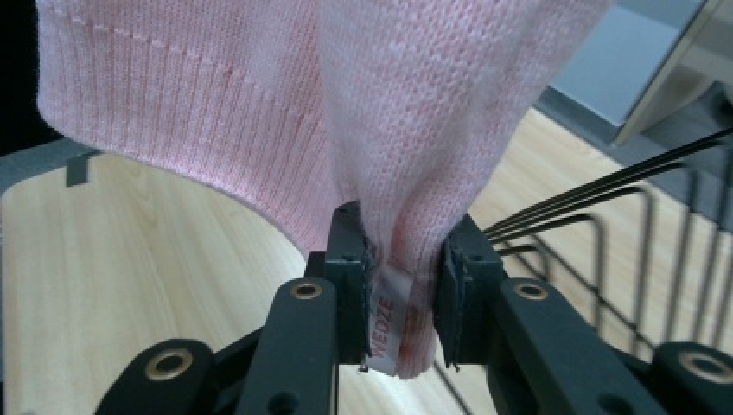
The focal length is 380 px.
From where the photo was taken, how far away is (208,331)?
300 millimetres

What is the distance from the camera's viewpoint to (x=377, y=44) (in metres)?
0.071

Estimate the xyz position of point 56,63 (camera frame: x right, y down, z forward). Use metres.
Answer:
(-0.089, -0.041, 0.107)

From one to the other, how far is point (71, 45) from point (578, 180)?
441mm

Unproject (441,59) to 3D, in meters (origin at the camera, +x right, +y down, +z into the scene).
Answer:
(0.014, -0.026, 0.067)

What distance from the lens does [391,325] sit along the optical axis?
0.099 m

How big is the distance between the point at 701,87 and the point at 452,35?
6.239 ft

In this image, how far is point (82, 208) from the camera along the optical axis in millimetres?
383

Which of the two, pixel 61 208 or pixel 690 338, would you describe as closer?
pixel 690 338

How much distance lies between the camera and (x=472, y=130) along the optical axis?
3.07 inches

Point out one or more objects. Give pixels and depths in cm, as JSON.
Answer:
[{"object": "label", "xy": [386, 322], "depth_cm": 9.9}]

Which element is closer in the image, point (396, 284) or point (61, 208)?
point (396, 284)

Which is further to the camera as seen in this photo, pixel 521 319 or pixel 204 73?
pixel 204 73

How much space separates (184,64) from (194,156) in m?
0.033

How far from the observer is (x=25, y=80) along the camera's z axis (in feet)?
3.699

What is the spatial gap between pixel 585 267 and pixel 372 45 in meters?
0.346

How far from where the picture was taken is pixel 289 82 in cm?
11.5

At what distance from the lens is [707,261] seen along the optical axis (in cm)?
34.7
